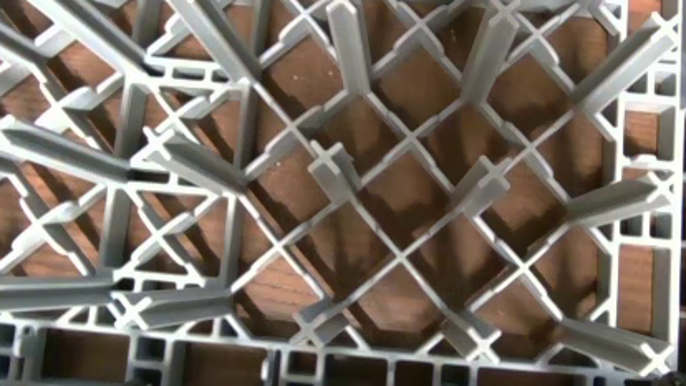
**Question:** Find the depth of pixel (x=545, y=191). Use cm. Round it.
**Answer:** It's roughly 25 cm from the lens.

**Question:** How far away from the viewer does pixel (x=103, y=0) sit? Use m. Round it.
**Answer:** Somewhere near 0.28 m.

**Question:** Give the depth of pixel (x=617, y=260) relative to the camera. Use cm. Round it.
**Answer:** Around 23 cm.

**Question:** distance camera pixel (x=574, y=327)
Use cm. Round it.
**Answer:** Somewhere near 21 cm.

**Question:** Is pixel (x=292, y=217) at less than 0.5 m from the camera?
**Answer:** Yes.

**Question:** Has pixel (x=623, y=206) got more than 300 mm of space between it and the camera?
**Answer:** No.

